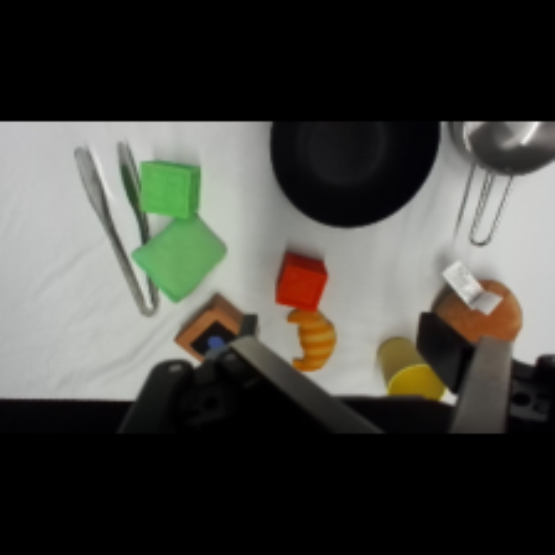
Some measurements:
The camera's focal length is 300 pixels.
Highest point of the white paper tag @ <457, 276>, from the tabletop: 9 centimetres
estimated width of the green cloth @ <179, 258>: 9 centimetres
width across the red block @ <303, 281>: 6 centimetres
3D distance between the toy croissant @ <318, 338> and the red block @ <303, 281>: 11 centimetres
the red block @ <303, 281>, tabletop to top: 5 centimetres
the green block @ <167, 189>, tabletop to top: 5 centimetres
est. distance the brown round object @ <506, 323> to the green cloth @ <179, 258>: 43 centimetres
